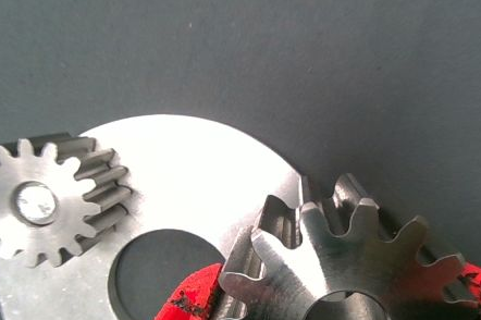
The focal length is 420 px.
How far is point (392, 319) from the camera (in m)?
0.075
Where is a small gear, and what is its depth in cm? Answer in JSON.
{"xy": [50, 192], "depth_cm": 12.9}
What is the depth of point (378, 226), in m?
0.075
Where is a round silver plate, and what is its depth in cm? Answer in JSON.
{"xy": [200, 177], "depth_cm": 15.6}
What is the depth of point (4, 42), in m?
0.153
